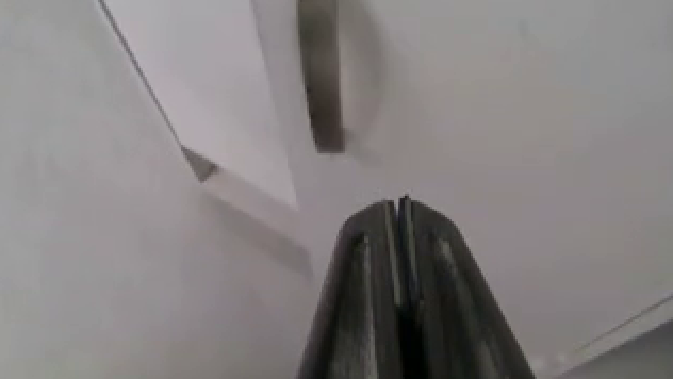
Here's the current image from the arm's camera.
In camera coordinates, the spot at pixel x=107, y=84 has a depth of 1.04 m.
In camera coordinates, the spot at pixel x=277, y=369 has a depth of 0.86 m.
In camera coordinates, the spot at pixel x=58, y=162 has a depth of 0.99 m.
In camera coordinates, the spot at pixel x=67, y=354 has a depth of 0.89 m.
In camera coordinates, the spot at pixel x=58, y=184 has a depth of 0.98 m.
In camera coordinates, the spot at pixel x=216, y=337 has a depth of 0.88 m.
